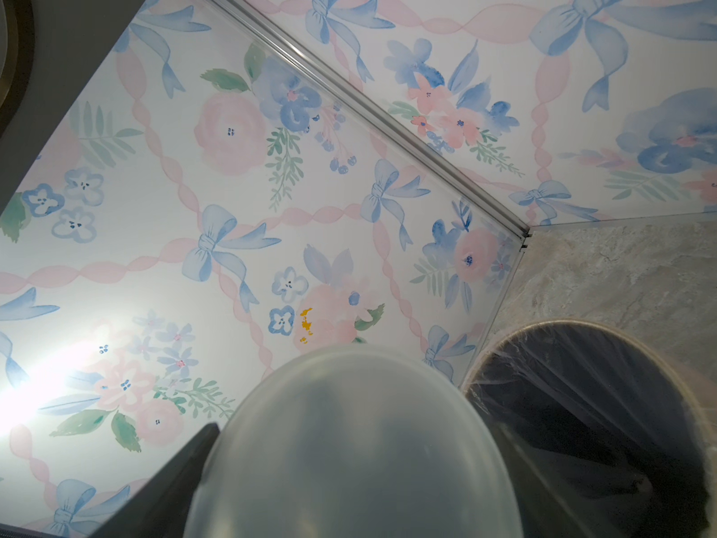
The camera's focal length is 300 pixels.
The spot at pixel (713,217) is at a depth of 450 millimetres.
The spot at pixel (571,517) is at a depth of 60 millimetres.
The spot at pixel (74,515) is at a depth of 570 millimetres.
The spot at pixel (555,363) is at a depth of 331 millimetres.
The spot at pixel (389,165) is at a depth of 713 millimetres.
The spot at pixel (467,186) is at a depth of 743 millimetres.
